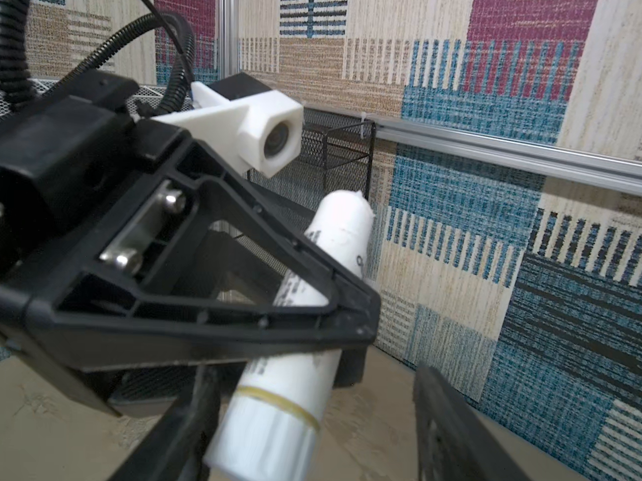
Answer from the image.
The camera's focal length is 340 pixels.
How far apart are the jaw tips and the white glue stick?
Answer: Roughly 0.8 inches.
